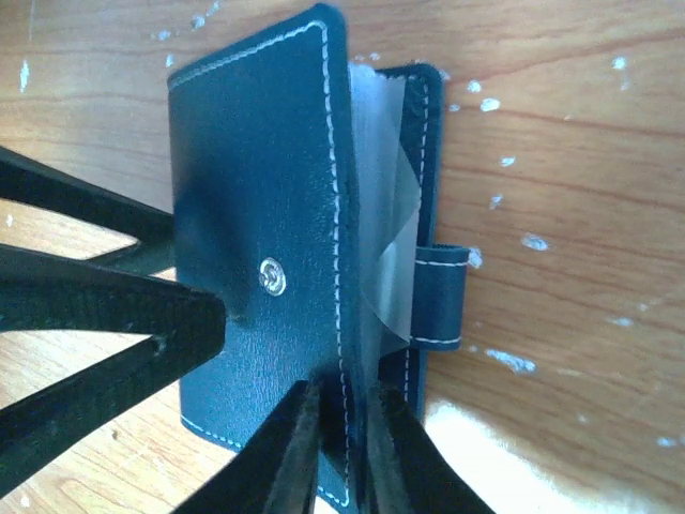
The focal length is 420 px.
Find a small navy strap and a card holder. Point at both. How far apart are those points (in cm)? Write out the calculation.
Small navy strap: pixel (441, 265), depth ≈ 9.1 cm
Card holder: pixel (268, 176), depth ≈ 9.4 cm
Gap across the image ≈ 4.3 cm
Depth gap = 9.4 − 9.1 = 0.3 cm
Straight-line distance = √(gap across the image² + depth gap²) = √(4.3² + 0.3²) = 4.3 cm
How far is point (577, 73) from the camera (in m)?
0.082
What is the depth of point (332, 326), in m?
0.086
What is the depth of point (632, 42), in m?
0.078
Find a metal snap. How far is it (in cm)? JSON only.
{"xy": [272, 275], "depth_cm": 9.7}
